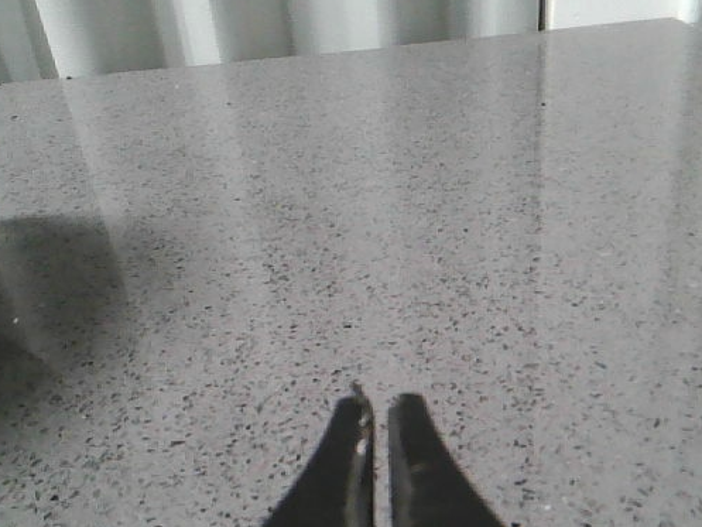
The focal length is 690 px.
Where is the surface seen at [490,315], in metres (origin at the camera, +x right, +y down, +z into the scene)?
(0.052, 0.019, 0.254)

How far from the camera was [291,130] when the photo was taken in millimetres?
453

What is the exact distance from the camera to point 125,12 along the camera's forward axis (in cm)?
62.7

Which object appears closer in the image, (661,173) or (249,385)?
(249,385)

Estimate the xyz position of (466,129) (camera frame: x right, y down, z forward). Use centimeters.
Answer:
(7.1, -8.3, 42.4)

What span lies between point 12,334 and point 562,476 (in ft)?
0.693

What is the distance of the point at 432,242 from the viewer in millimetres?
305

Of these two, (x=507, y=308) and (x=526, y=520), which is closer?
(x=526, y=520)

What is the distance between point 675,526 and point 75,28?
0.623 meters

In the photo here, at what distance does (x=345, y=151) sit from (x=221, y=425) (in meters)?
0.229

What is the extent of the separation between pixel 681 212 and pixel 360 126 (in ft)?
0.691

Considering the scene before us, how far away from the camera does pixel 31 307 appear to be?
292 mm

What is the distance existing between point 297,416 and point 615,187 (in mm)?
205

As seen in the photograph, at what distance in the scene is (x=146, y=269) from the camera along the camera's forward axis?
311 mm

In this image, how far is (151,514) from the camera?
0.625 feet

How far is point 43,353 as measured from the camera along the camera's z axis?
0.860 feet

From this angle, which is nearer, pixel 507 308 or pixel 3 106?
pixel 507 308

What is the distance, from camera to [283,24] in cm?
64.6

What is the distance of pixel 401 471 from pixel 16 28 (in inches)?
26.88

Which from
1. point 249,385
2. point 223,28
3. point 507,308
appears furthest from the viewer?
point 223,28

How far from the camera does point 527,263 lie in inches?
11.10

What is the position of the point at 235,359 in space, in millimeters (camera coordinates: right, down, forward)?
(-41, 34, 247)

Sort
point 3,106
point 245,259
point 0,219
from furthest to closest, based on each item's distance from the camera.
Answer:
point 3,106 → point 0,219 → point 245,259
